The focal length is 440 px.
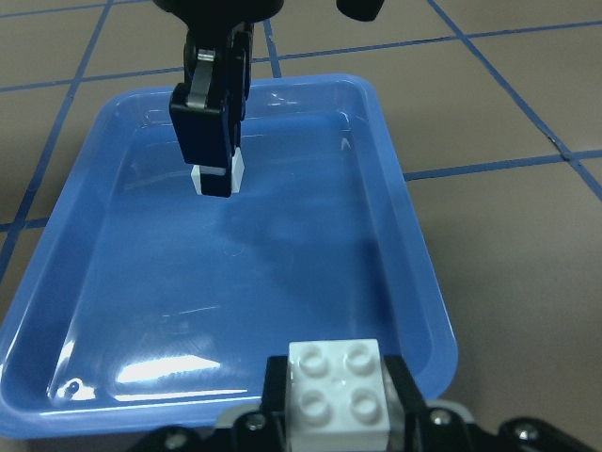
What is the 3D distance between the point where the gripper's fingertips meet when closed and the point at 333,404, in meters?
0.022

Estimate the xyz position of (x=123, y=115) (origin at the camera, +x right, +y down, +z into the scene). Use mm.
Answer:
(-175, -108, 428)

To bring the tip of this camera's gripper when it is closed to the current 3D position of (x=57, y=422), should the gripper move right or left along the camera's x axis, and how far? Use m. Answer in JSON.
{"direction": "left", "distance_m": 0.136}

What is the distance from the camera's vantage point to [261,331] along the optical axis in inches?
11.19

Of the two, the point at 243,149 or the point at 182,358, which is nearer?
the point at 182,358

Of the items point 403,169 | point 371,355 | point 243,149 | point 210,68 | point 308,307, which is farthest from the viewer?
point 243,149

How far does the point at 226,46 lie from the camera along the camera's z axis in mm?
229

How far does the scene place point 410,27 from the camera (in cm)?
57.6

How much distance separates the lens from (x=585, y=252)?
0.315m

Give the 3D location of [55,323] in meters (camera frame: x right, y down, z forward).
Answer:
(-0.162, 0.064, 0.285)

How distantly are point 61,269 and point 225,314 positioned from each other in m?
0.119

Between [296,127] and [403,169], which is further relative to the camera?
[296,127]

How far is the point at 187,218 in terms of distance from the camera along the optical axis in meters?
0.357

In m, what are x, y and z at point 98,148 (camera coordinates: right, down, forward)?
(-0.177, -0.067, 0.379)

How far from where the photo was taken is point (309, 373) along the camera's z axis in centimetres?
14.4

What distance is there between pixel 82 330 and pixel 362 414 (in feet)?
0.752

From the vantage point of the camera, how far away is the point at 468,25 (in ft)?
1.876

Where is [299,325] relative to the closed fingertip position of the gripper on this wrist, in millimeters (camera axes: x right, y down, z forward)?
(-14, 7, 126)

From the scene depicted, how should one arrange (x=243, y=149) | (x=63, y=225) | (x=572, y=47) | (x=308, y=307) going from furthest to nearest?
(x=572, y=47) → (x=243, y=149) → (x=63, y=225) → (x=308, y=307)

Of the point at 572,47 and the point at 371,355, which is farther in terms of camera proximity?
the point at 572,47

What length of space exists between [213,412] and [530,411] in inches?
6.82

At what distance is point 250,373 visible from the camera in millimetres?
266

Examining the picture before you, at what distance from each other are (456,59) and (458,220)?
0.865ft

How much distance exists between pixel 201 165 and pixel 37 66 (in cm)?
43.1

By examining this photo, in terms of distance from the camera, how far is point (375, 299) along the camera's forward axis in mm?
296

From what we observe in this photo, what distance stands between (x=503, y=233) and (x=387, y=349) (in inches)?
5.38

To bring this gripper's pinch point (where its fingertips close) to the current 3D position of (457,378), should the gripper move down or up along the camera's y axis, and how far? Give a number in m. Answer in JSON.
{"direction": "down", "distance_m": 0.032}
